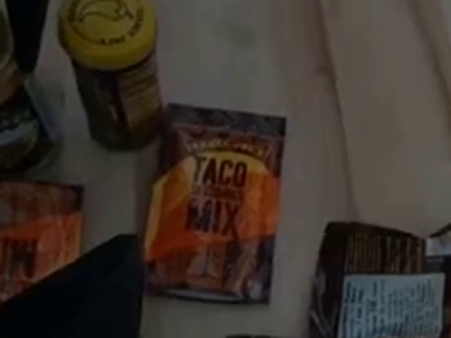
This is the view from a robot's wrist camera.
> How much jaw opening does the orange-and-brown foil packet at column 213, row 214 require?
about 0.076 meters
> If I'm looking through this camera, how far away is the orange-and-brown foil packet at column 213, row 214?
about 0.372 meters
